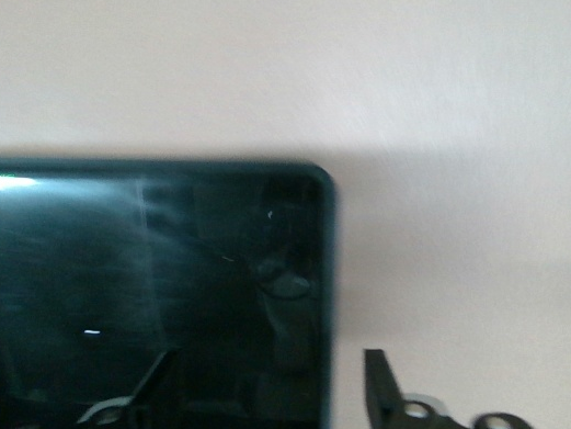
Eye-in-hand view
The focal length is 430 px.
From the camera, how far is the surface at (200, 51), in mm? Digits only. 249
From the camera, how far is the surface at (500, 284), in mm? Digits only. 244
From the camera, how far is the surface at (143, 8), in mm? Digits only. 250
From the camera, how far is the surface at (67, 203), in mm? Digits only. 255
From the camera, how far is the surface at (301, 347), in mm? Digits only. 250
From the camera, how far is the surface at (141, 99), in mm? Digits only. 258
